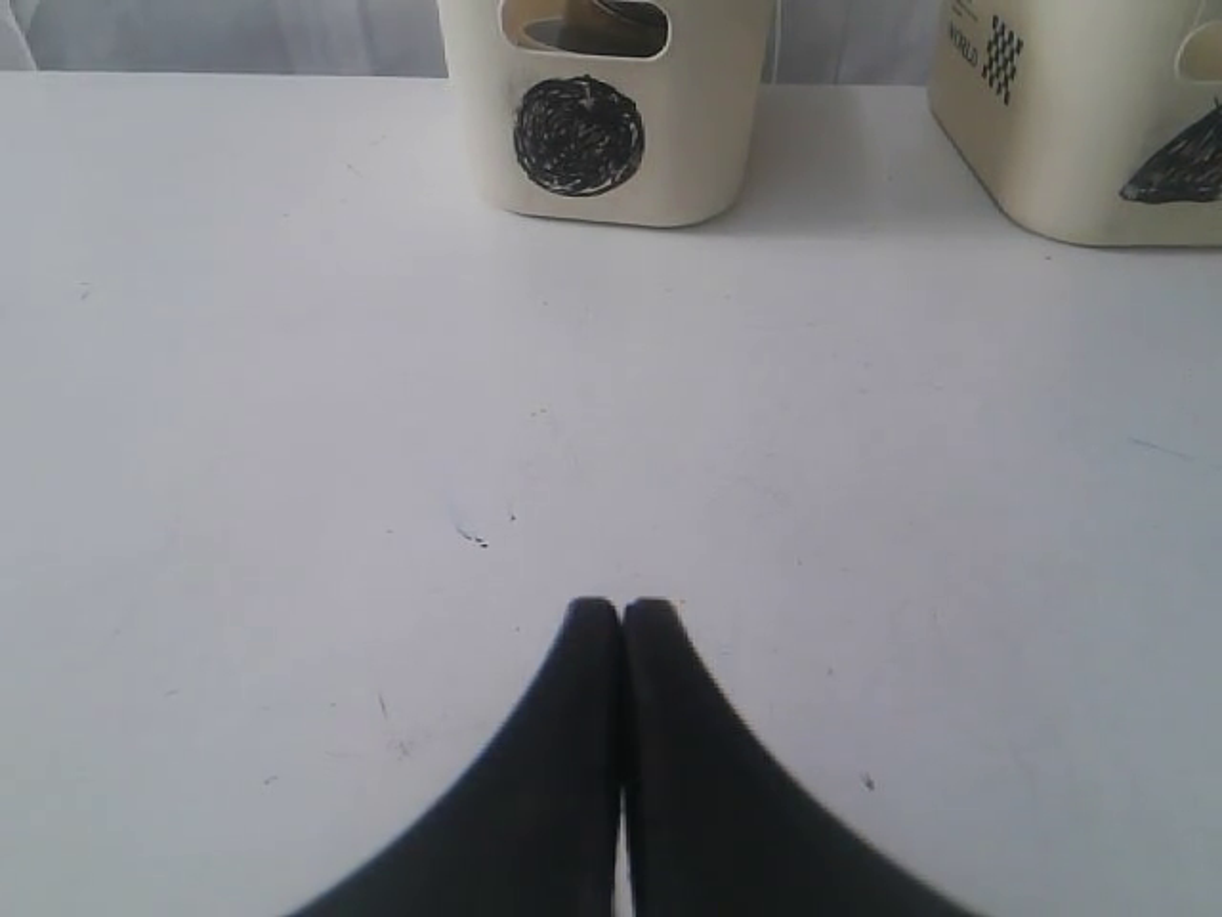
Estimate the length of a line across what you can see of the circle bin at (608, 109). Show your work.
Real size ≈ 14.7 cm
Edge pixels: (463, 113), (753, 113)
Apparent size = 753 − 463 = 290 px
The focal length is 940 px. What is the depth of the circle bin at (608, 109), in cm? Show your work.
Distance from the camera = focal length × real size ÷ apparent size = 940 × 14.7 ÷ 290 = 47.6 cm
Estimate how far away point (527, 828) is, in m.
0.069
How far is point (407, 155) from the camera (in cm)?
57.5
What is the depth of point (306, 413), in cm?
38.2
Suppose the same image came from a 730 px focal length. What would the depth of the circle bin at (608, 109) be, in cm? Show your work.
Distance from the camera = focal length × real size ÷ apparent size = 730 × 14.7 ÷ 290 = 37.0 cm
